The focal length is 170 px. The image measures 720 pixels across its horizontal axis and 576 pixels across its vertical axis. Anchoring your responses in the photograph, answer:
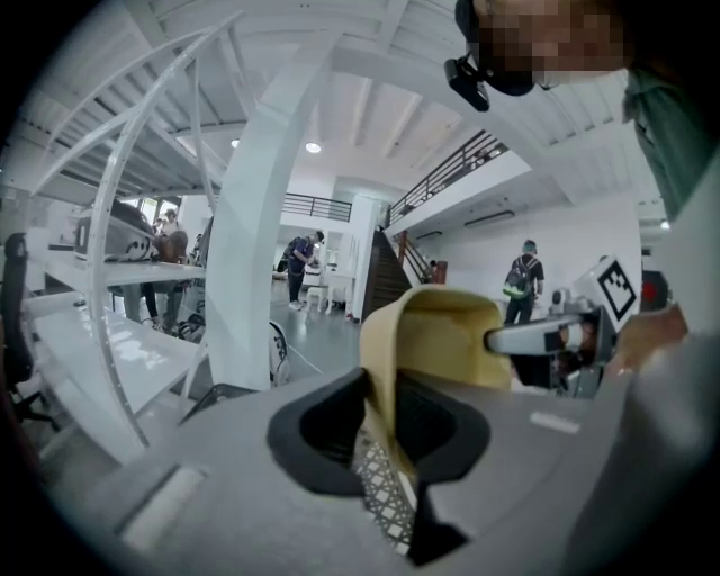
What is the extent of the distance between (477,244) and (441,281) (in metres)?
1.643

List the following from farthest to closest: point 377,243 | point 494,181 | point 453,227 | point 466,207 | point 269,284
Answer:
1. point 377,243
2. point 453,227
3. point 466,207
4. point 494,181
5. point 269,284

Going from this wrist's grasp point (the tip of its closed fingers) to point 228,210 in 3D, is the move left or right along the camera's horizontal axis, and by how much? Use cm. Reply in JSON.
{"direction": "left", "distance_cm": 55.9}

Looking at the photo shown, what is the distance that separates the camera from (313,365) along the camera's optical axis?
1307mm

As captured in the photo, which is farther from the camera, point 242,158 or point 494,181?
point 494,181

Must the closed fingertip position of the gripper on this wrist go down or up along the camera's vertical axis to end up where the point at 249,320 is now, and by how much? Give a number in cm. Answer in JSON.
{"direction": "down", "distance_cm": 8.3}

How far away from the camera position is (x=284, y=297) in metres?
3.758

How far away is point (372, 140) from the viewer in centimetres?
507.4

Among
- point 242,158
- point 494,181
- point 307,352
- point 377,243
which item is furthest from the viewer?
point 377,243

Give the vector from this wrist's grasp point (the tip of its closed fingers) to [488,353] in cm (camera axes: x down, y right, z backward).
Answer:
(2.3, 12.9, -5.0)

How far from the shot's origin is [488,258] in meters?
3.331

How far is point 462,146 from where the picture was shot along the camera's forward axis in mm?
2598

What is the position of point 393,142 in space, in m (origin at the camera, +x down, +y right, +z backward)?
(-5.066, 0.921, -4.867)

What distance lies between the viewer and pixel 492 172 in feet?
6.271

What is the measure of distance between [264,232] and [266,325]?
46.3 centimetres

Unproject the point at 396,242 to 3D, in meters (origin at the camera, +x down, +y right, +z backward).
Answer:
(-1.499, 1.014, -5.642)

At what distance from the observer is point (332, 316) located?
9.361ft

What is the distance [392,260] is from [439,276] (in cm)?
192.5

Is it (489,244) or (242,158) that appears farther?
(489,244)

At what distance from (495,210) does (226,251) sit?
14.029 feet

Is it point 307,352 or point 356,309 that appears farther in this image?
point 356,309

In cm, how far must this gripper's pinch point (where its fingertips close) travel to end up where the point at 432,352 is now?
7.3

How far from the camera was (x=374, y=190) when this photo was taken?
6.445 meters

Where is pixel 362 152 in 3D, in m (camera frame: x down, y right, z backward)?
(-5.371, -0.165, -5.758)

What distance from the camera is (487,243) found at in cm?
336.5

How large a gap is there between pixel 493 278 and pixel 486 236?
99.9 centimetres

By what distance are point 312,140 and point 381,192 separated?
3498 millimetres
